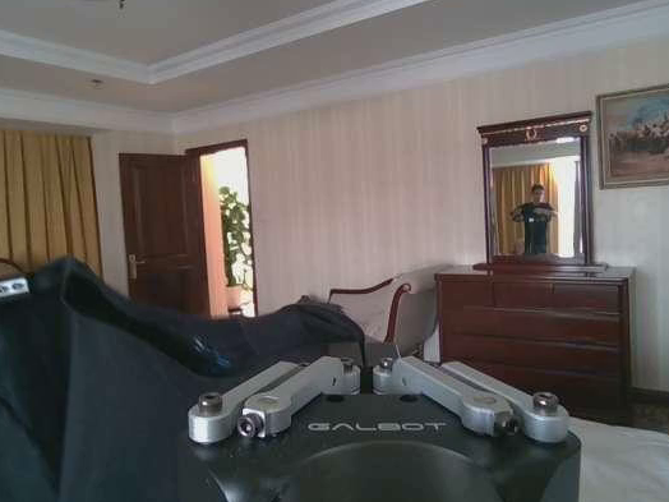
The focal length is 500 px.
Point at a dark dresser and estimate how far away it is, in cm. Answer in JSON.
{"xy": [538, 336], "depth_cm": 300.7}
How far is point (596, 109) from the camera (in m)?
3.14
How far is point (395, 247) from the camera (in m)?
4.03
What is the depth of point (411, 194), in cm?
391.2
